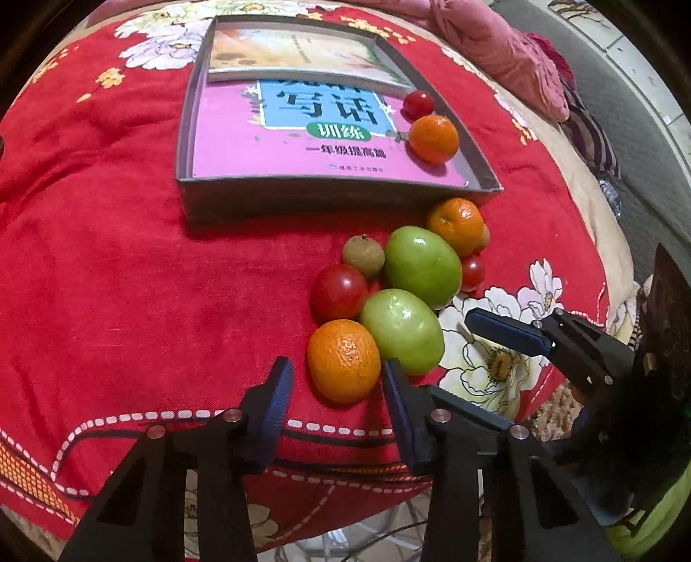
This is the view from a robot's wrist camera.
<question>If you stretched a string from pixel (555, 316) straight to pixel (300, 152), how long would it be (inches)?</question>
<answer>Looks like 8.0 inches.</answer>
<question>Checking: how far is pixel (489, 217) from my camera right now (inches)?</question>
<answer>Its depth is about 8.3 inches.</answer>
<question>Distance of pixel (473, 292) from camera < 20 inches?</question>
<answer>Yep</answer>
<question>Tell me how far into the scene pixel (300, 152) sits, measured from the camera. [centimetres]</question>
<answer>Close to 15.9 centimetres.</answer>
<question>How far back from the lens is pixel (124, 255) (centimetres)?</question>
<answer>Roughly 10.0 centimetres.</answer>
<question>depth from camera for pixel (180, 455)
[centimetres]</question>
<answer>Maybe 5.6 centimetres.</answer>
